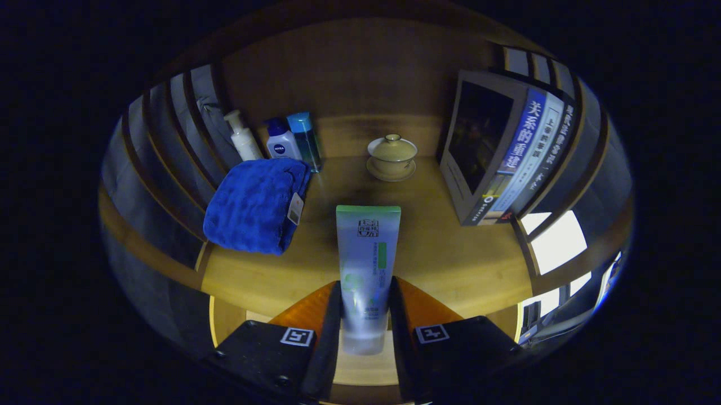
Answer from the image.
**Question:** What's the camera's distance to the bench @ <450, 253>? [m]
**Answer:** approx. 0.245 meters

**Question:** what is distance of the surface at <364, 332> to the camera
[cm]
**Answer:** approx. 11.6 centimeters

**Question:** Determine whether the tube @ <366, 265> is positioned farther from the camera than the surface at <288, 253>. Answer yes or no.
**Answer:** no

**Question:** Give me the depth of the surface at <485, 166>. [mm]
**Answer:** approx. 201 millimeters

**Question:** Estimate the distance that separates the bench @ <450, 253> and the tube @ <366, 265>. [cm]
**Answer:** approx. 17.9 centimeters

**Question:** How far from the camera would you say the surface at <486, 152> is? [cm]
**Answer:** approx. 19.3 centimeters

